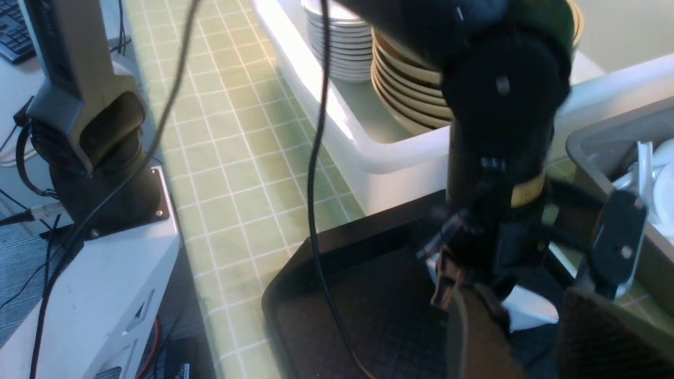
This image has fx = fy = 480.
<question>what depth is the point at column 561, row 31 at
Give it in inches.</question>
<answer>9.7 inches</answer>
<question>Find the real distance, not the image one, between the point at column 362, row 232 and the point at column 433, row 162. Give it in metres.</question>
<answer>0.103 metres</answer>
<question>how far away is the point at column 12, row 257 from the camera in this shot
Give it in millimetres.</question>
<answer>1420 millimetres</answer>
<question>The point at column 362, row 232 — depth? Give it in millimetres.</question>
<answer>502 millimetres</answer>
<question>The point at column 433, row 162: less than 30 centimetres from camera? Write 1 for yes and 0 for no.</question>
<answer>0</answer>
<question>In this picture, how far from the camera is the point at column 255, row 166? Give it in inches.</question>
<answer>23.6 inches</answer>
